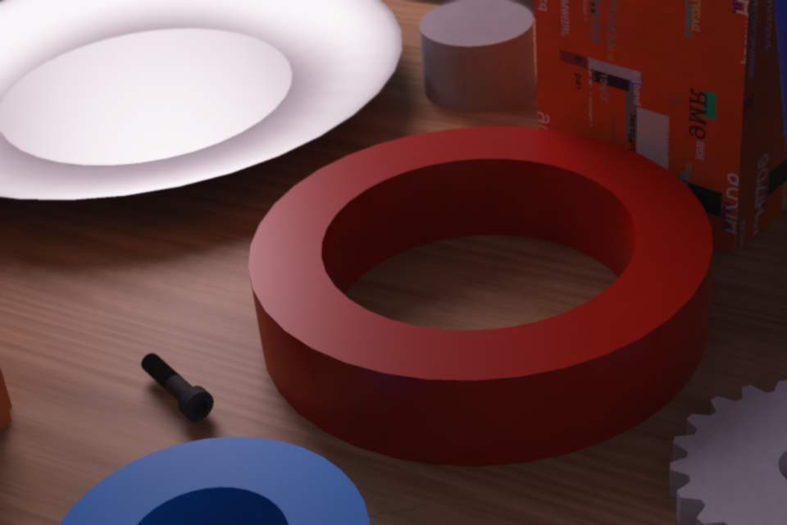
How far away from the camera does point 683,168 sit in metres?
0.37

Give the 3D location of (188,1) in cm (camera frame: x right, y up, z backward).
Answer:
(-7.5, 9.5, -52.0)

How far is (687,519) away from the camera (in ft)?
0.96

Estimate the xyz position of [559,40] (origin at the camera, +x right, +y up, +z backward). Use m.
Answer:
(0.044, 0.059, -0.378)

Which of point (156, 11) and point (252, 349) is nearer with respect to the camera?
point (252, 349)

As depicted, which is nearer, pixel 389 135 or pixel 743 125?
pixel 743 125

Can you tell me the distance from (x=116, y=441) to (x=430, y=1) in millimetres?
2144

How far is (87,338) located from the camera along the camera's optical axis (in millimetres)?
366

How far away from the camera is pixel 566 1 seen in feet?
1.21

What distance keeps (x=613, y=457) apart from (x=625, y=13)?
0.12 metres

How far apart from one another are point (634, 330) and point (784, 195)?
0.10 m

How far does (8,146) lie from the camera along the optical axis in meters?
0.45

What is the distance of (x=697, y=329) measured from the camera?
32.7 centimetres

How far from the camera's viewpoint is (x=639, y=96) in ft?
1.21

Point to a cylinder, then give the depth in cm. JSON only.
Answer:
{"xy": [478, 55], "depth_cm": 43.8}

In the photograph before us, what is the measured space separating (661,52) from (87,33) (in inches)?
9.34

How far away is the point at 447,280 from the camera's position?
1.225 feet
